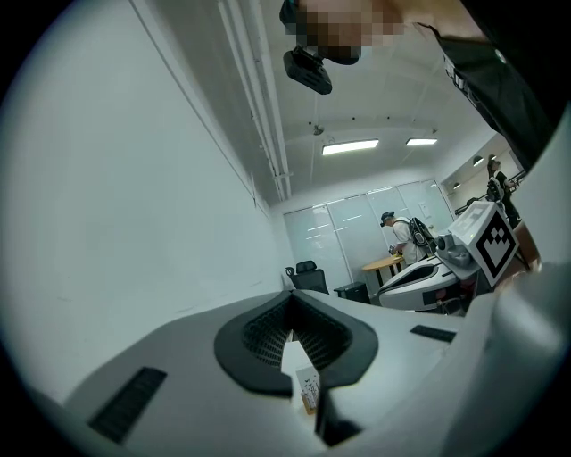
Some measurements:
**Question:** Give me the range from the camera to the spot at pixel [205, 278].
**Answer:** Roughly 51 centimetres

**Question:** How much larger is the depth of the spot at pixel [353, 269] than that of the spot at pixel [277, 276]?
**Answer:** Roughly 58 centimetres

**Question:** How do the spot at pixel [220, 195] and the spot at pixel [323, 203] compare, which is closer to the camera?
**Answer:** The spot at pixel [220, 195]

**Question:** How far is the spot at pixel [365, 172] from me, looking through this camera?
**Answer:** Roughly 319 centimetres

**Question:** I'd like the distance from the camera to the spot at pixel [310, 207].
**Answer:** Roughly 308 centimetres

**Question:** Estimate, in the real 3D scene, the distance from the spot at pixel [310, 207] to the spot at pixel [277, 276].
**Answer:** Roughly 173 centimetres

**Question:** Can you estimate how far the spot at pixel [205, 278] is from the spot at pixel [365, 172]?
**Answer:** Roughly 401 centimetres

